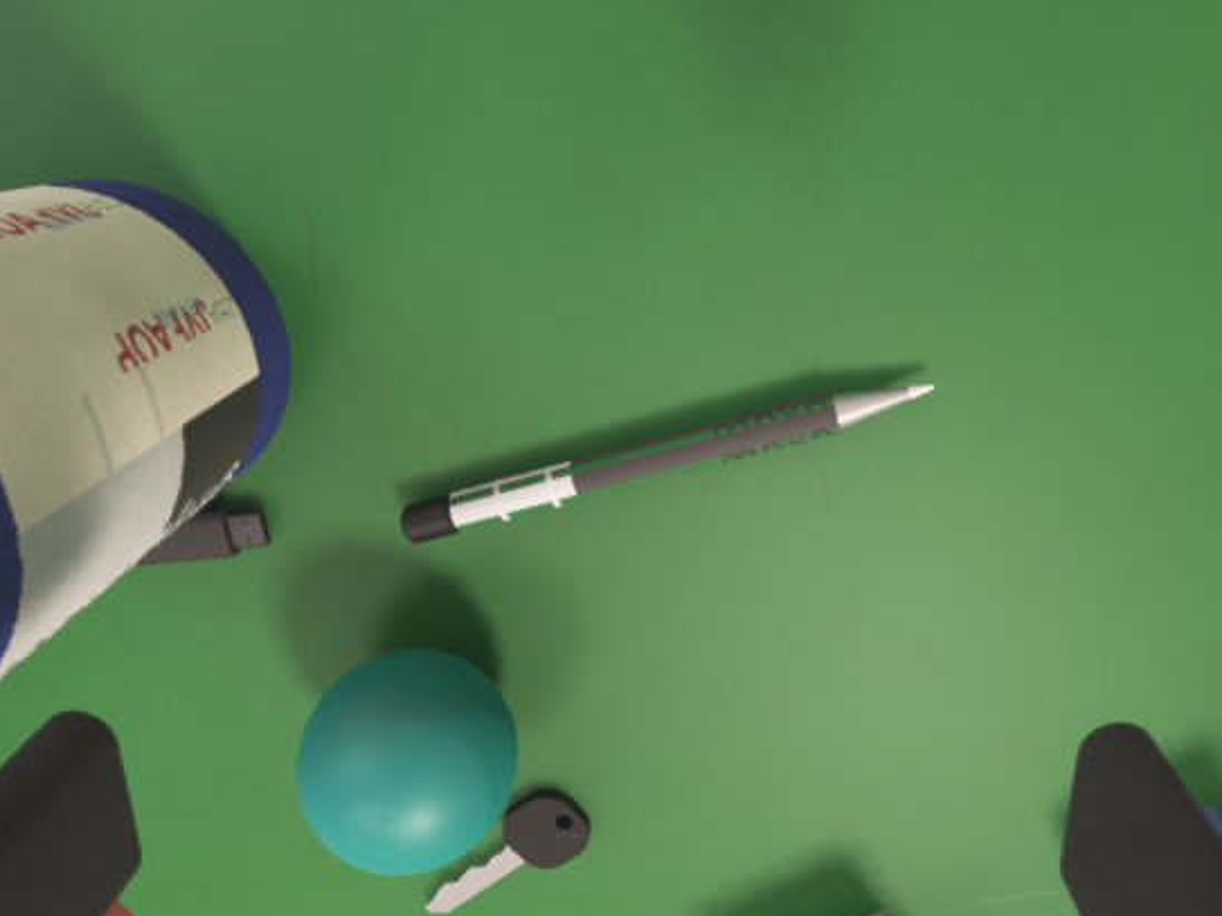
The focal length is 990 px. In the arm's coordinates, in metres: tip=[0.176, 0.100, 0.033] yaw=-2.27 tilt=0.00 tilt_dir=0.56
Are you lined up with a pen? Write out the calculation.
Pen: at (647, 462)
Going straight down, the gripper lands at: (641, 482)
Error right in the image: about 0.001 m
Error up in the image: about 0.005 m
Image right, in the arm's axes = (cos(yaw), sin(yaw)) = (cos(-2.27), sin(-2.27)) = (-0.644, -0.765)
Image up, in the arm's axes = (-sin(yaw), cos(yaw)) = (0.765, -0.644)
Move = error right * image right + error up * image up = 0.001 * (-0.644, -0.765) + 0.005 * (0.765, -0.644) = (0.003, -0.004) m
Target = tip + move = (0.176, 0.100) + (0.003, -0.004) = (0.179, 0.096) m
Distance to move = sqrt(0.003^2 + (-0.004)^2) = 0.005 m
Lined up (within 0.02 m)? 0.005 < 0.02, so yes
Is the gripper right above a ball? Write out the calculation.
Ball: at (406, 761)
Going straight down, the gripper lands at: (641, 482)
Error right in the image: about -0.041 m
Error up in the image: about -0.043 m
Image right, in the arm's axes = (cos(yaw), sin(yaw)) = (cos(-2.27), sin(-2.27)) = (-0.644, -0.765)
Image up, in the arm's axes = (-sin(yaw), cos(yaw)) = (0.765, -0.644)
Move = error right * image right + error up * image up = -0.041 * (-0.644, -0.765) + (-0.043) * (0.765, -0.644) = (-0.006, 0.059) m
Target = tip + move = (0.176, 0.100) + (-0.006, 0.059) = (0.170, 0.159) m
Distance to move = sqrt((-0.006)^2 + 0.059^2) = 0.059 m
Lined up (within 0.02 m)? 0.059 >= 0.02, so no
